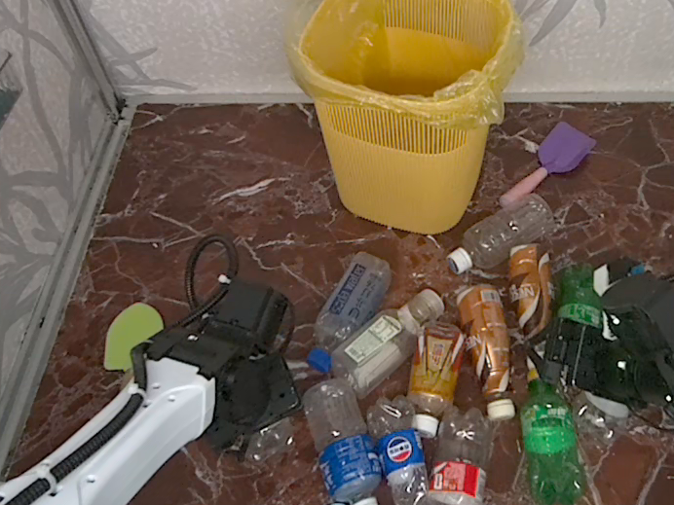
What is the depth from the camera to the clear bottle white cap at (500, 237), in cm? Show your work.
Edges: (448, 265), (552, 209)
Real size ≈ 17.5 cm
Size in the image = √((552 − 448)² + (265 − 209)²) = 118 px
Focal length ≈ 720 px
Distance = focal length × real size / size in the image = 720 × 17.5 / 118 = 106.8 cm
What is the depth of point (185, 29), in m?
1.172
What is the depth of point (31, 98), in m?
1.052
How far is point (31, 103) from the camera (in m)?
1.051
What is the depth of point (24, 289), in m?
1.029
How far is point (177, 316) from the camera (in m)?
0.980
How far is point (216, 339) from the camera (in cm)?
64.3
